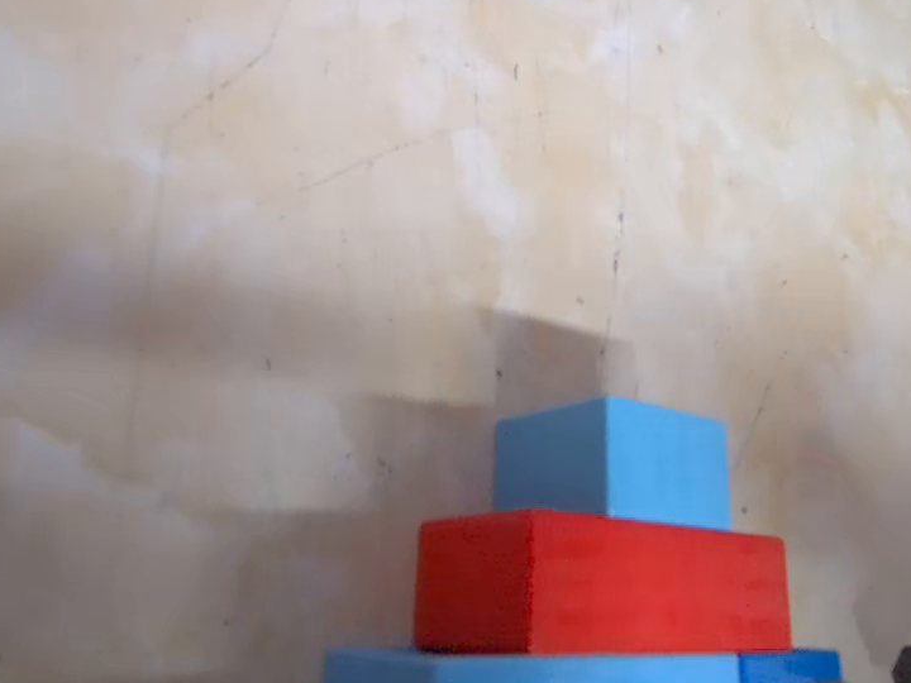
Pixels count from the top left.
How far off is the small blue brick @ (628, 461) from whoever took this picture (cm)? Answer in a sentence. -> It's 14.6 cm away.
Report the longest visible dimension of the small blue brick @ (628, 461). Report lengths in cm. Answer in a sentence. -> It comes to about 4.4 cm.
